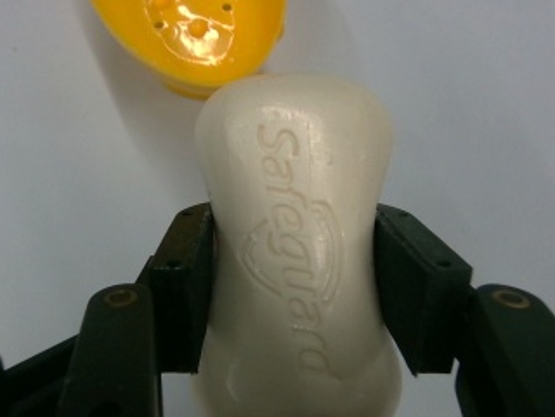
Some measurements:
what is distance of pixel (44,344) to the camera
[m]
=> 0.154 metres
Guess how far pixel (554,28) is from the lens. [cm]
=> 21.5 centimetres
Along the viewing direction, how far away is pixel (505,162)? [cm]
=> 19.6 centimetres
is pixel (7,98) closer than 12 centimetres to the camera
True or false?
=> false
